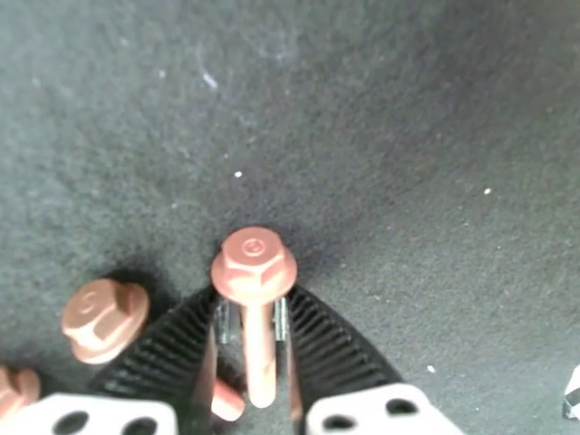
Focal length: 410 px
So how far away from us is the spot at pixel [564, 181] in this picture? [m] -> Approximately 0.143m.
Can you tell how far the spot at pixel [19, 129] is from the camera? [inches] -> Approximately 3.7in.
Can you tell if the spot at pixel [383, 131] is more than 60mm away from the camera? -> Yes.
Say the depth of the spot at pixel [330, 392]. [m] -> Approximately 0.079m.
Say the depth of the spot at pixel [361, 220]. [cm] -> Approximately 13.2cm.
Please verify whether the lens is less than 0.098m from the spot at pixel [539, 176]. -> No.
